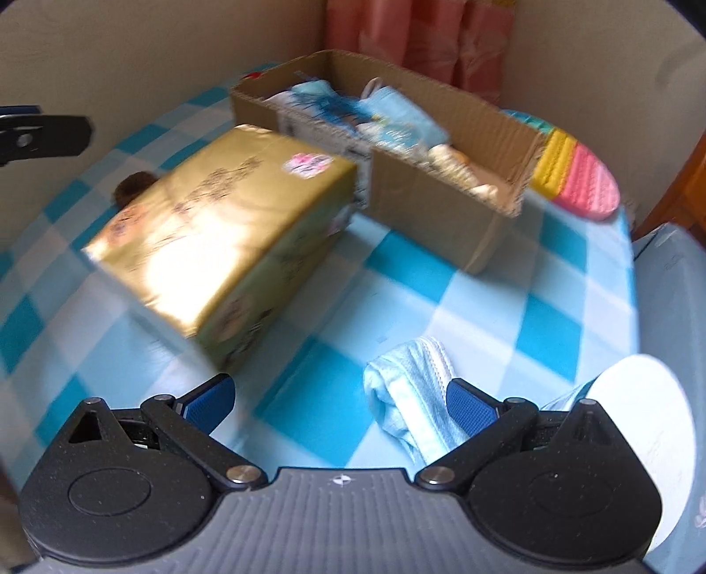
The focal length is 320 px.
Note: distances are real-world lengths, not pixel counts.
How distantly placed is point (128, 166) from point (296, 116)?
0.20m

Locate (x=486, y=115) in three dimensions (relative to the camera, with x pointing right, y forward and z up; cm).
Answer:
(12.5, 22.8, 16.0)

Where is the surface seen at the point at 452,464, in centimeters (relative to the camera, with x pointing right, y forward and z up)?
(2.3, 5.9, -3.3)

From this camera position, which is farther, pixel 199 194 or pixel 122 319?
pixel 122 319

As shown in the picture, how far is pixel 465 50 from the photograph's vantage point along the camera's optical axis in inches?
19.12

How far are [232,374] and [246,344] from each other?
18 mm

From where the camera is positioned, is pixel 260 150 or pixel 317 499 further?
pixel 260 150

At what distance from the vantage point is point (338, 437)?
15.5 centimetres

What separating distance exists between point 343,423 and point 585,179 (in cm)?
38.3

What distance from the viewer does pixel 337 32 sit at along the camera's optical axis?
442 mm

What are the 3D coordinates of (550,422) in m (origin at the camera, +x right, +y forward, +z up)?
(0.061, 0.077, -0.035)

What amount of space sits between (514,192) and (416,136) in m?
0.09

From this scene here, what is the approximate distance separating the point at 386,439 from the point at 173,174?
186 mm

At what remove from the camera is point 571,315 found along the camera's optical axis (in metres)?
0.20

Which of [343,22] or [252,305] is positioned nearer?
[252,305]

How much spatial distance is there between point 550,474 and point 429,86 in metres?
0.30

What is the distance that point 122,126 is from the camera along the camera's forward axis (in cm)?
28.2

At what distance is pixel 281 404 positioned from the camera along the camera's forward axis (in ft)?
0.53

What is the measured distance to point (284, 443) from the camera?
0.15 meters

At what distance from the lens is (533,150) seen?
0.21 metres

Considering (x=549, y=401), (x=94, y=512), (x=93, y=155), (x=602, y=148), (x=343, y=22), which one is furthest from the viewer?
(x=602, y=148)

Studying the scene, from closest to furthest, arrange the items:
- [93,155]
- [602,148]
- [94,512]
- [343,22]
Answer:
[94,512] → [93,155] → [343,22] → [602,148]

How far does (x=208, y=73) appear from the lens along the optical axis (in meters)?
0.34
